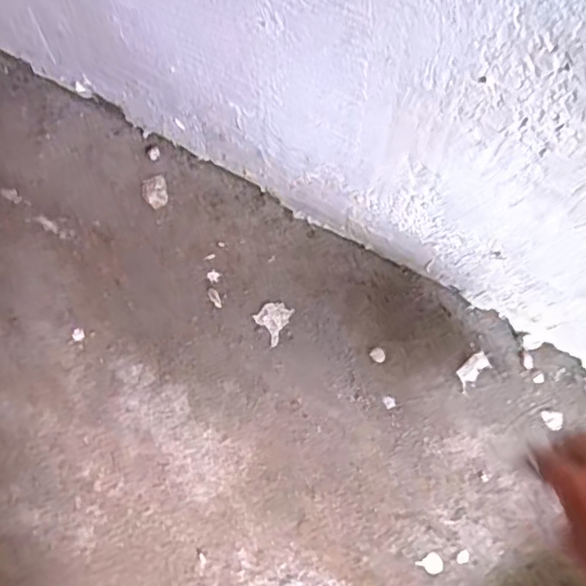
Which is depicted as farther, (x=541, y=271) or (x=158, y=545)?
(x=158, y=545)

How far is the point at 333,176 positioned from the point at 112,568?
408mm

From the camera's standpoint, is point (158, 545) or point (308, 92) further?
point (158, 545)

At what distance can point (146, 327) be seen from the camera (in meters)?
0.61

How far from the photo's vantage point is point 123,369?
0.59 meters

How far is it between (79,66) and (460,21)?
45.3 centimetres

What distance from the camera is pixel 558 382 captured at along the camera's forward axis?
22.51 inches

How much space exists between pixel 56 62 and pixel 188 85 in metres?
0.22

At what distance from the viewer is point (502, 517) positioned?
1.739ft

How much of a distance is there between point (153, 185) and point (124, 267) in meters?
0.10

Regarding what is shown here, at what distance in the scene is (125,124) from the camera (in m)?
0.69

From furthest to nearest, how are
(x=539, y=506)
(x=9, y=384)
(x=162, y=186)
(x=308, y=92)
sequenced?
(x=162, y=186)
(x=9, y=384)
(x=539, y=506)
(x=308, y=92)

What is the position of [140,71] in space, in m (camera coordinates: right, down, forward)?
(-0.146, -0.214, 0.565)

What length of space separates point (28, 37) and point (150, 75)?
194mm

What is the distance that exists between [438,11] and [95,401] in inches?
18.12

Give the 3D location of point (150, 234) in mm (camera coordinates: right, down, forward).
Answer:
(-157, -64, 644)

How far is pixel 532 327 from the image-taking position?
0.57 meters

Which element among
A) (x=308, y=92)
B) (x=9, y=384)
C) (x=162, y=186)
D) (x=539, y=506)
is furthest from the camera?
(x=162, y=186)

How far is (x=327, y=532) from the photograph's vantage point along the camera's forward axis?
534mm

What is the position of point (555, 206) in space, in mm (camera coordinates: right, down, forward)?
(181, -60, 405)

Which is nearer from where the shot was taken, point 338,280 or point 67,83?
point 338,280

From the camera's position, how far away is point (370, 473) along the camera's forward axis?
1.807ft

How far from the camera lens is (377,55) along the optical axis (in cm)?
37.4
